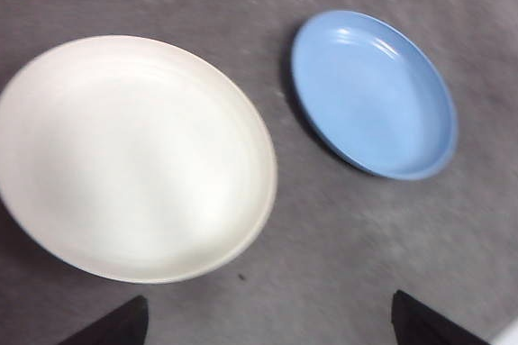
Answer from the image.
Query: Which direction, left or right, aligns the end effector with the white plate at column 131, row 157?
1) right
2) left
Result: 2
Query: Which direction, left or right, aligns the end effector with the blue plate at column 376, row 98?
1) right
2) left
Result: 1
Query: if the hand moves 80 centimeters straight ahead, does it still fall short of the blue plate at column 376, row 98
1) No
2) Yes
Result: 1
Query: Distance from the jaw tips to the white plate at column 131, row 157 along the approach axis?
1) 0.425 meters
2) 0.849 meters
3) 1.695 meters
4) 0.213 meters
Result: 4
